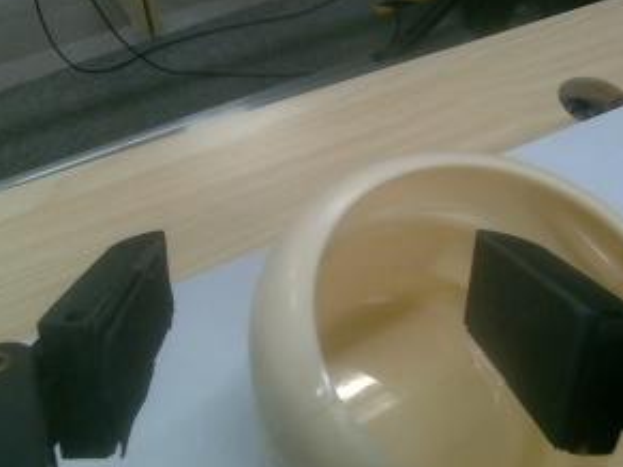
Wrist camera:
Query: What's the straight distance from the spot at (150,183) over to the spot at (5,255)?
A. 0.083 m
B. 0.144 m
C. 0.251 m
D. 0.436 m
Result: A. 0.083 m
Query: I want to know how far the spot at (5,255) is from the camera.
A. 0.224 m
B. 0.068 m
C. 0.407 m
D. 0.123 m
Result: A. 0.224 m
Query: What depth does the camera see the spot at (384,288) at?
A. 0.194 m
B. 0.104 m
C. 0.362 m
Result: A. 0.194 m
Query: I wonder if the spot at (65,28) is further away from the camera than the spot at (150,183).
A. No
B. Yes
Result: B. Yes
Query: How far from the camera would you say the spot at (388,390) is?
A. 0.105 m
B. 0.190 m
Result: B. 0.190 m
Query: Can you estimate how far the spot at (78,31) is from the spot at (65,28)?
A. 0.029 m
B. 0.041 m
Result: B. 0.041 m
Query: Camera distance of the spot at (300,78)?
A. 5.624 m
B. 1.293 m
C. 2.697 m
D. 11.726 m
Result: B. 1.293 m
